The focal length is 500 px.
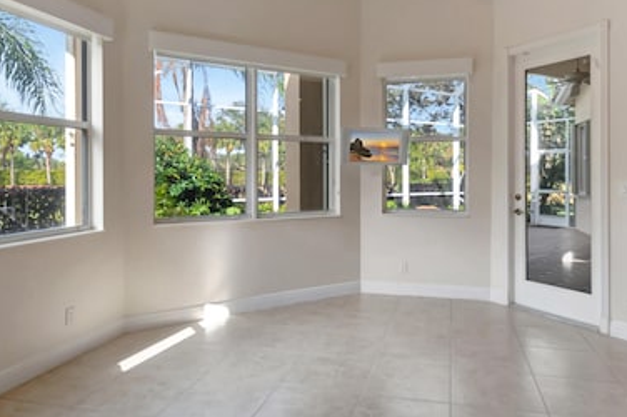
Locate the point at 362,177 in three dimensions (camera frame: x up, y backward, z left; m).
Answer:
(0.32, -5.01, -0.51)

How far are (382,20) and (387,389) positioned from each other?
3.46 metres

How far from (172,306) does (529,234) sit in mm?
3146

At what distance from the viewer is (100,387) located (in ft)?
10.2

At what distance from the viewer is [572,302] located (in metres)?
4.10

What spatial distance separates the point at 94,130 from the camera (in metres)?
3.67

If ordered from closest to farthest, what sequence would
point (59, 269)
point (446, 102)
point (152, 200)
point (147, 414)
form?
point (147, 414) < point (59, 269) < point (152, 200) < point (446, 102)

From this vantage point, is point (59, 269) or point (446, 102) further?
point (446, 102)

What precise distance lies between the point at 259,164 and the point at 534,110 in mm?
2554

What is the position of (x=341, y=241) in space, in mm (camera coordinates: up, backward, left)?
(-305, -4996, -284)

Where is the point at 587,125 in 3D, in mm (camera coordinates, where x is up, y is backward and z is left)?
(678, -3906, -2245)

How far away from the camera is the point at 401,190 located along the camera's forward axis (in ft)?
16.5

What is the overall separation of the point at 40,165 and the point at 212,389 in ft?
5.89

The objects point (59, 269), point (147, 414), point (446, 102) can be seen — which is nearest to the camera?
point (147, 414)

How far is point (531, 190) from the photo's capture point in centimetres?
442

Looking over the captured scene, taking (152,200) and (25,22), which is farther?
(152,200)

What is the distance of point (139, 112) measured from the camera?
12.9ft

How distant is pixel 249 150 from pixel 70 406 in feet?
7.85

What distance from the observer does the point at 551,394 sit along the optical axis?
9.42 ft

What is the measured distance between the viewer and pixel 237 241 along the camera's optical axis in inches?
177

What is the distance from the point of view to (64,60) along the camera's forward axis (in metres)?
3.46

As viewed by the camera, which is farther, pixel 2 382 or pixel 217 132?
pixel 217 132

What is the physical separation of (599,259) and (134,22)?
13.3 feet
